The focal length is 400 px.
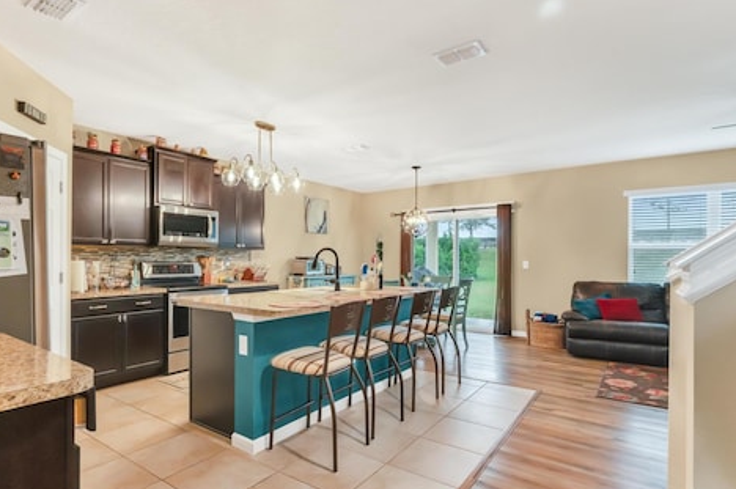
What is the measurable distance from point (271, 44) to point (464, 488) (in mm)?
2982

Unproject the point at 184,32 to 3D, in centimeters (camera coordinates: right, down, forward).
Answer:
(-117, -133, 252)

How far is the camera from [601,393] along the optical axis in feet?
12.9

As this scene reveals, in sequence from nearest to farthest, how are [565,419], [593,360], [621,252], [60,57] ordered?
[60,57] < [565,419] < [593,360] < [621,252]

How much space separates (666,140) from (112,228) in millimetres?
6446

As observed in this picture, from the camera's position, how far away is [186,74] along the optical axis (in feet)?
10.1

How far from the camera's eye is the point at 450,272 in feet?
25.2

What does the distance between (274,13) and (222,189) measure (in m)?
3.30

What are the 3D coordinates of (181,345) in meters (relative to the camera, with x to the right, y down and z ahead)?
(-2.10, 1.13, 4.24)

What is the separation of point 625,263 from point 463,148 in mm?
3025

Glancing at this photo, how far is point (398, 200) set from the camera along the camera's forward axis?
8.22 meters

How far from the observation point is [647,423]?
3227mm

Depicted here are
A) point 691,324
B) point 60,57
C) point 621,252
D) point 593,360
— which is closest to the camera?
point 691,324

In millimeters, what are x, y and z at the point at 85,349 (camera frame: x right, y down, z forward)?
(-2605, 973, 3412)

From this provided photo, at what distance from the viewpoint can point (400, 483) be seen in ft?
7.23

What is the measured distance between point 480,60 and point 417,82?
0.53 meters

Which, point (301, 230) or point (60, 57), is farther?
point (301, 230)

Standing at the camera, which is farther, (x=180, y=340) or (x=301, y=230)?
(x=301, y=230)

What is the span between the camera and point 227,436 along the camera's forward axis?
261cm

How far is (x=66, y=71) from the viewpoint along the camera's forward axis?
297 cm

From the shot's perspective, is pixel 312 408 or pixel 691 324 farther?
pixel 312 408

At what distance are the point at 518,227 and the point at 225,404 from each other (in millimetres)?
5631

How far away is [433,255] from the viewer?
790 centimetres
